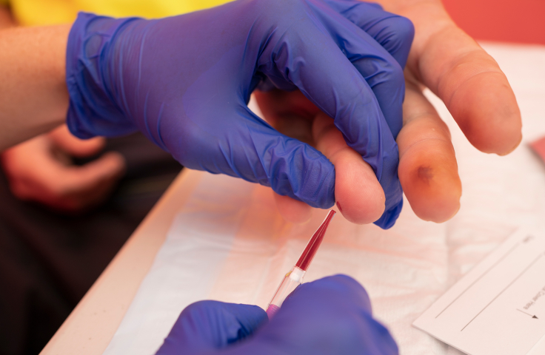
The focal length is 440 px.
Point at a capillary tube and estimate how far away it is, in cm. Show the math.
Location: (299, 268)
Edge pixels: (269, 318), (334, 211)
Size in pixels = √((334 - 269)² + (318 - 211)²) = 125 px
True size ≈ 3.9 cm
Depth = focal length · true size / size in pixels = 440 · 3.9 / 125 = 13.7 cm
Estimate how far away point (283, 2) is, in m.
0.14
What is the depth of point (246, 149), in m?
0.15
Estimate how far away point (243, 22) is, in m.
0.15
